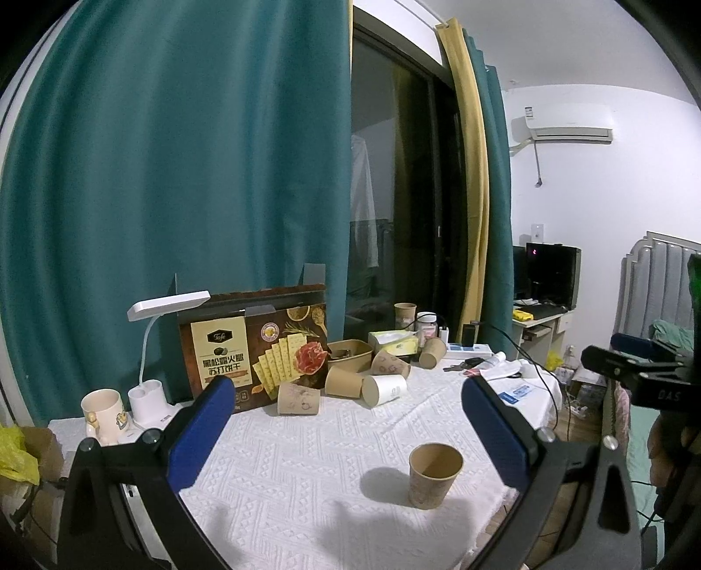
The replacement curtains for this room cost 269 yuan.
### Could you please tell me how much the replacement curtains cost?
269 yuan

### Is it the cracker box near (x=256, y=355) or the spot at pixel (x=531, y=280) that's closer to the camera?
the cracker box near (x=256, y=355)

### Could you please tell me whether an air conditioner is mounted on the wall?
Yes, a white air conditioner is mounted high on the wall.

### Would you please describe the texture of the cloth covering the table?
The cloth has a raised, woven-looking geometric pattern.

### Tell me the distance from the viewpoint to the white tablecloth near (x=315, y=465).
about 39.3 cm

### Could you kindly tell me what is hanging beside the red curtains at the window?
The curtains are actually teal and yellow rather than red.

